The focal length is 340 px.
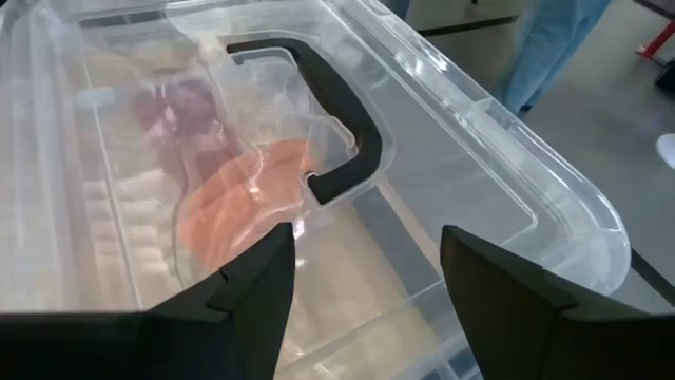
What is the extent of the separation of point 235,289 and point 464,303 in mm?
59

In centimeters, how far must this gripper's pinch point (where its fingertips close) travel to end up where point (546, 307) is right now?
5.6

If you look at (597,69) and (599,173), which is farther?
(597,69)

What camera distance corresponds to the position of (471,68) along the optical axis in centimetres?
166.0

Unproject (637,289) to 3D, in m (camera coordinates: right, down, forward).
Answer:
(0.946, 0.316, 1.060)

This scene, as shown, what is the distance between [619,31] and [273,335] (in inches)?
110.09

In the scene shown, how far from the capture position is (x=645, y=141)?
1473 millimetres

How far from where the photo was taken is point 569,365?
0.183ft

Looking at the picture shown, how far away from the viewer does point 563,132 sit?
1.440 m

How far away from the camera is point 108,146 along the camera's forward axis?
299 millimetres

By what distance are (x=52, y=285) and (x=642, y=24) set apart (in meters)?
3.051

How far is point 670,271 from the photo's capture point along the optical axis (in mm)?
1111

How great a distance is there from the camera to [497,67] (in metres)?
1.698

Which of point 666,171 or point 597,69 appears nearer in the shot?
point 666,171

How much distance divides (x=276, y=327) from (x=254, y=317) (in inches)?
0.75

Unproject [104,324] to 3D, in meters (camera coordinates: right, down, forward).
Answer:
(-0.023, 0.014, 0.034)

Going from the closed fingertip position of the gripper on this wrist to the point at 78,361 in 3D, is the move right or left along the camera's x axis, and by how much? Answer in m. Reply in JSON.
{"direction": "left", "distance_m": 0.037}

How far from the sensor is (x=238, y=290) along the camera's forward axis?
2.58 inches

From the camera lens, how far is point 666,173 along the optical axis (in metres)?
1.371

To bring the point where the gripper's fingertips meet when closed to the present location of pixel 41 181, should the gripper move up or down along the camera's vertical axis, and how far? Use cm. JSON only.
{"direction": "up", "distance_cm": 2.5}

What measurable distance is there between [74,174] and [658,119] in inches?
85.65

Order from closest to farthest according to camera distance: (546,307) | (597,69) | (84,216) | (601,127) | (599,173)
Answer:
(546,307)
(84,216)
(599,173)
(601,127)
(597,69)

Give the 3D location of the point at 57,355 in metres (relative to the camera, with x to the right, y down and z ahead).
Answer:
(-0.028, 0.017, 0.035)

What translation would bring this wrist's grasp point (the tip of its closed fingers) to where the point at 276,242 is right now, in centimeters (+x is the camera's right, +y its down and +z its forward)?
(-2.6, -0.4, -1.8)

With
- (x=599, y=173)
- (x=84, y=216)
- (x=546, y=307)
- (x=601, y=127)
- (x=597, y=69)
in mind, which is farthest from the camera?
(x=597, y=69)
